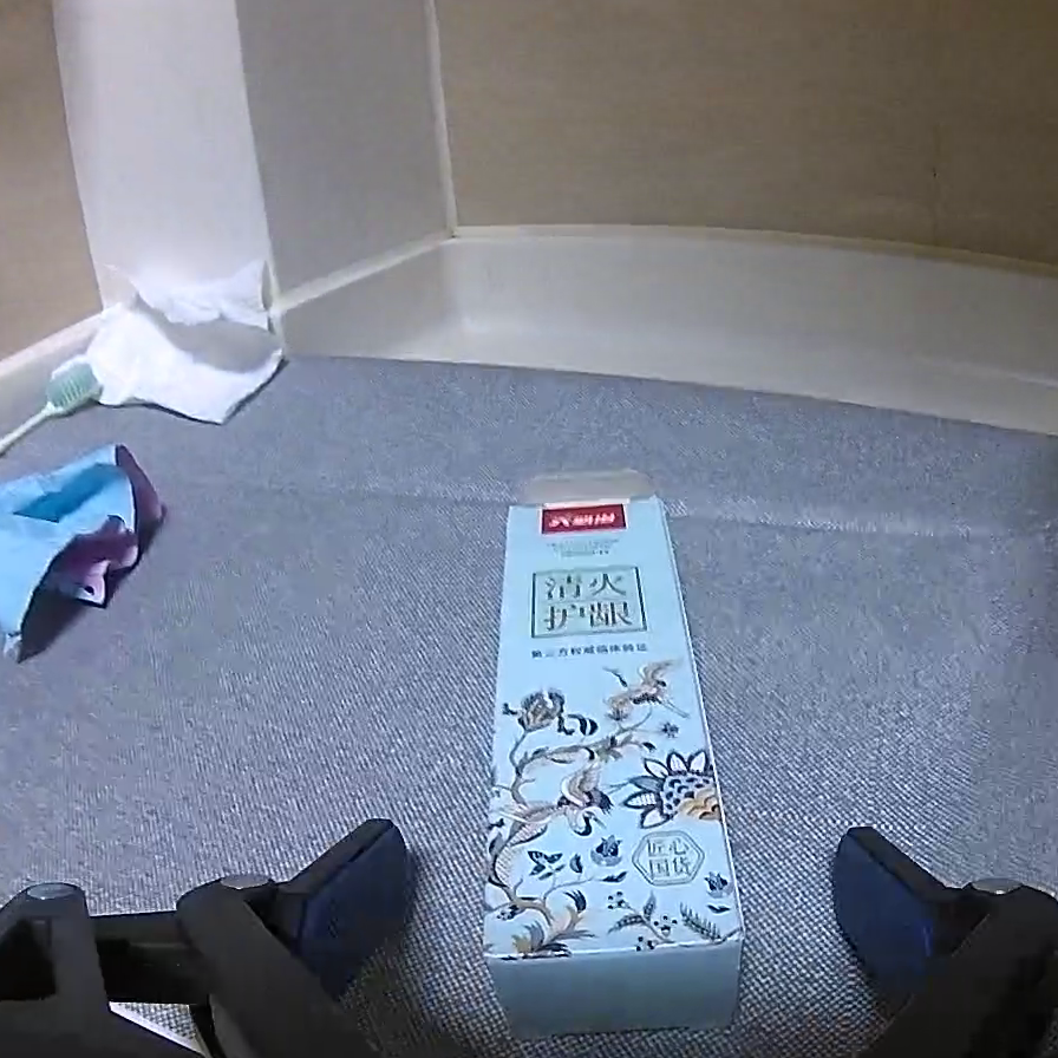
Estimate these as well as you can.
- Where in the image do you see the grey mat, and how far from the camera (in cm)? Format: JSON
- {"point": [927, 611], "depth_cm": 22.0}
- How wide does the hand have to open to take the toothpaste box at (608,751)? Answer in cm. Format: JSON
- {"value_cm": 3.5}
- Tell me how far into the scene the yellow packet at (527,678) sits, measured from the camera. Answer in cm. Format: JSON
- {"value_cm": null}
